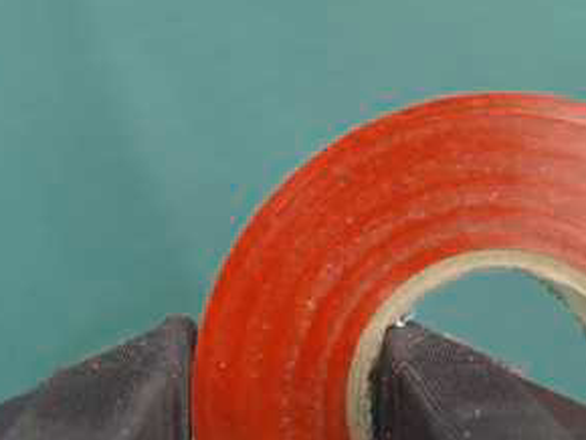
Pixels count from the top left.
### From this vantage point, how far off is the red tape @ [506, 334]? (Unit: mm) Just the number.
249

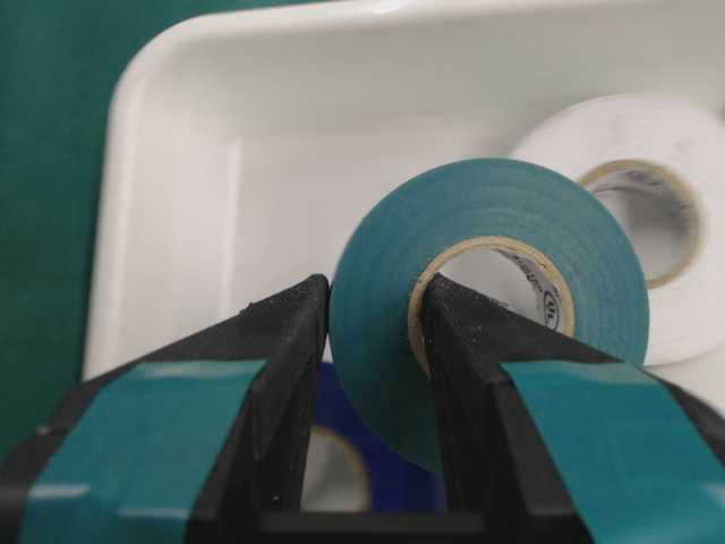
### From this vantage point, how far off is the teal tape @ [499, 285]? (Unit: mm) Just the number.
205

